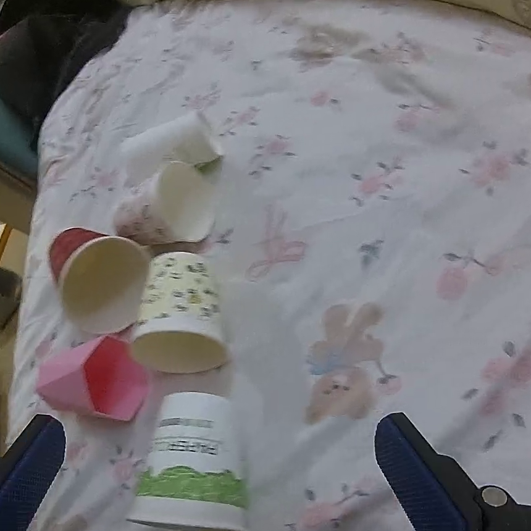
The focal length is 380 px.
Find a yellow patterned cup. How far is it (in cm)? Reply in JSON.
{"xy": [178, 334], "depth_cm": 23.9}
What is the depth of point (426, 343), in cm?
19.6
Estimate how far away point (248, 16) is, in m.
0.42
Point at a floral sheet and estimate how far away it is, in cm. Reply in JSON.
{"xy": [462, 228], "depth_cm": 20.3}
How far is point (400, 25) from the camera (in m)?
0.26
